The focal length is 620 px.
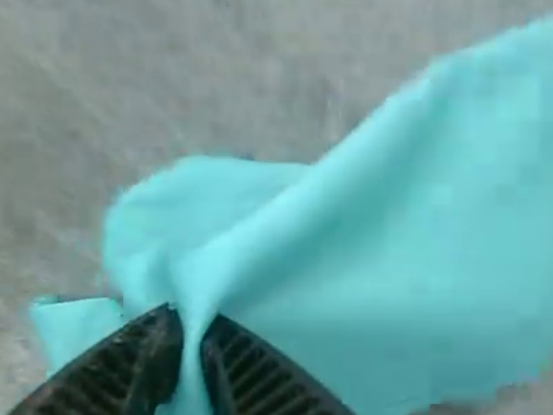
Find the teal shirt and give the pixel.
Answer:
[397,266]

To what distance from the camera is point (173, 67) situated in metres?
0.220

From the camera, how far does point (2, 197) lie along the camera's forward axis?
0.219 meters

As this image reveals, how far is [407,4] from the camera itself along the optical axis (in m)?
0.225

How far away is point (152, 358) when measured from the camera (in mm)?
115

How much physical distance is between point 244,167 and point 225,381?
0.118m

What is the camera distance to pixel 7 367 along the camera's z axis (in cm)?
22.4

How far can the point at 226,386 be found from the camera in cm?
10.8

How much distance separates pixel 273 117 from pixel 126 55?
0.056 meters

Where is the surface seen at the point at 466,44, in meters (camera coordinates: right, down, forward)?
(0.066, -0.057, 0.228)

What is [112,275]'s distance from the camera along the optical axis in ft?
0.713

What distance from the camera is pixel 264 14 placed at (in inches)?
8.71

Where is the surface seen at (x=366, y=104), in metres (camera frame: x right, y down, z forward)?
(0.032, -0.036, 0.227)

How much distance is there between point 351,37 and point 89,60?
3.62 inches

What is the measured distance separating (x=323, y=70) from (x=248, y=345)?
130mm
